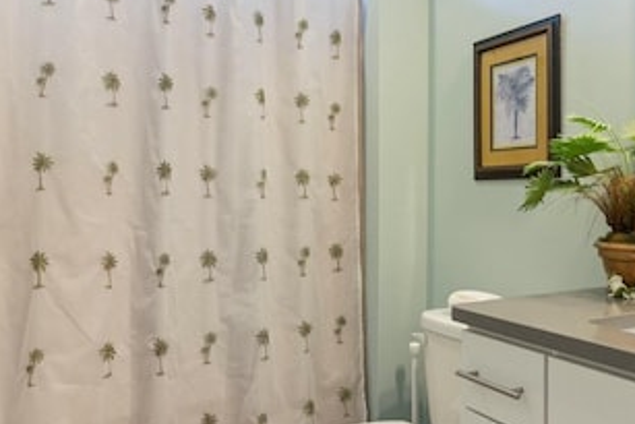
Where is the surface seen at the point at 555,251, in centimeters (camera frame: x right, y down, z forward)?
(64, 10, 157)

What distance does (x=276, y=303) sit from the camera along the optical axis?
6.97 ft

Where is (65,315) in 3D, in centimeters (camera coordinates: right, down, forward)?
(-69, 30, 191)

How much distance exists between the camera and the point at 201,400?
2034mm

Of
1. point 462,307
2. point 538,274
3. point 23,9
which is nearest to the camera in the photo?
point 462,307

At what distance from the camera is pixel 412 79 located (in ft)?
7.17

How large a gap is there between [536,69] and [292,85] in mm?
837

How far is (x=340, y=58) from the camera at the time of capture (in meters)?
2.22

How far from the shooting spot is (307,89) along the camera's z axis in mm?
2182

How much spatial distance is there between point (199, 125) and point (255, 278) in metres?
0.51

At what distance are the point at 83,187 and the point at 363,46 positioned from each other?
3.29 feet

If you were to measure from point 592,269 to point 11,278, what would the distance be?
157 cm

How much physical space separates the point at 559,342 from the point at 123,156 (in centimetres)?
149

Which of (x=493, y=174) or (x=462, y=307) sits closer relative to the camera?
(x=462, y=307)

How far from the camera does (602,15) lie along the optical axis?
149 centimetres

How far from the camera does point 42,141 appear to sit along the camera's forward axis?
1.93 meters

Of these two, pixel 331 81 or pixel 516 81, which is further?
pixel 331 81

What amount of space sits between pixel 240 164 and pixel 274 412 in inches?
32.5

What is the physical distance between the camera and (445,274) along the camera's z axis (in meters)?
2.04

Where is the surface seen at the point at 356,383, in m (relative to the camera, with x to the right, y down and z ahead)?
(0.14, 0.62, 2.19)

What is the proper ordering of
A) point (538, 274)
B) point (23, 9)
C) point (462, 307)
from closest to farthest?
point (462, 307)
point (538, 274)
point (23, 9)

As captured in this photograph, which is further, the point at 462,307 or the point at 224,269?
the point at 224,269

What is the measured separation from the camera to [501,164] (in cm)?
179
